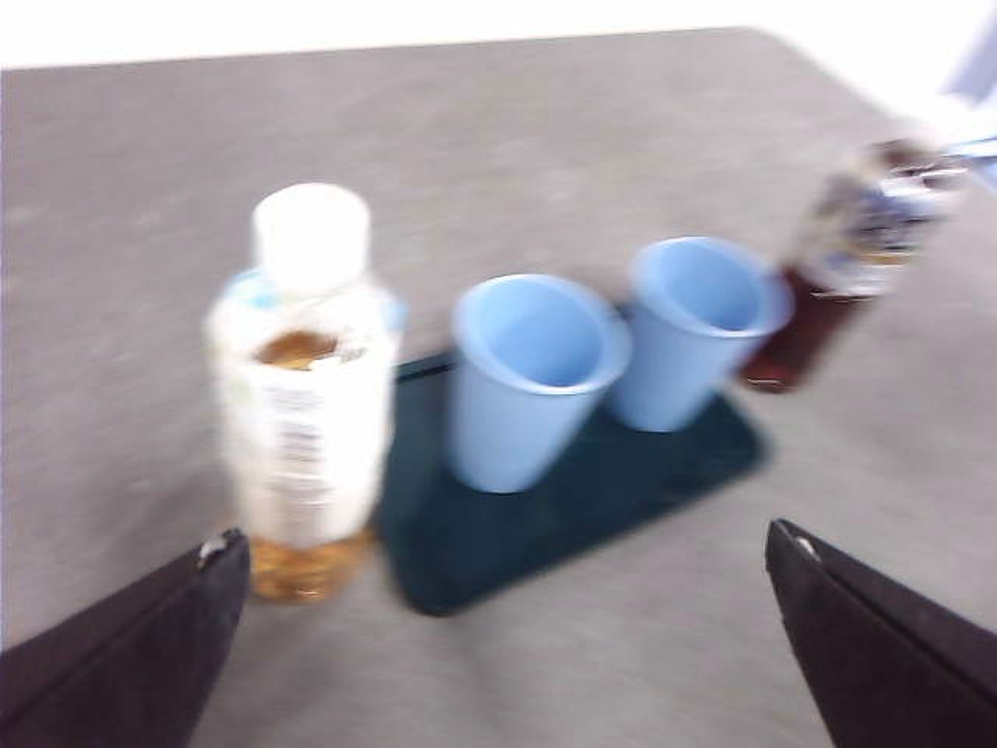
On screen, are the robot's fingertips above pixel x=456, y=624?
Yes.

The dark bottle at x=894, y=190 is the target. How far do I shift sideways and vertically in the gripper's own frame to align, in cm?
20.2 cm to the right / 3.1 cm up.

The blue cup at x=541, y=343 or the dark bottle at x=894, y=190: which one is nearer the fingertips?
The blue cup.

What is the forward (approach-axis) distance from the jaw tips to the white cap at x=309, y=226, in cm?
11.8 cm.

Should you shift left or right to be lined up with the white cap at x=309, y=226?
Left.

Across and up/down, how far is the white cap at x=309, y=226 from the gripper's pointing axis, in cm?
6.4 cm to the left / 3.7 cm up.

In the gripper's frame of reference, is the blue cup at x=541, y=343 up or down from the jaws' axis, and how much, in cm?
5.3 cm down.

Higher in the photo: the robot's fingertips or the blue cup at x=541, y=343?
The blue cup at x=541, y=343.

